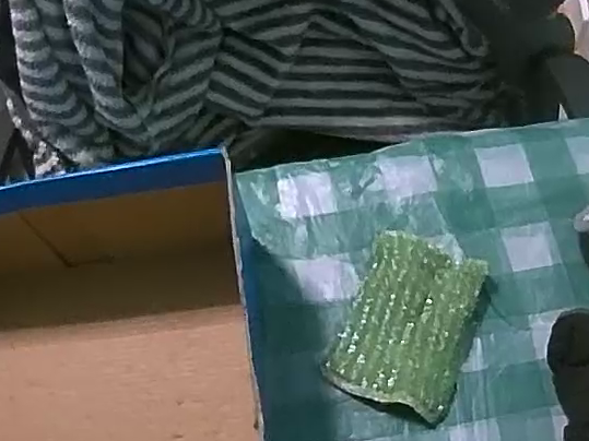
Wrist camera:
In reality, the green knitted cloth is 8 centimeters wide.
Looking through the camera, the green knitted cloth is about 39 centimeters away.
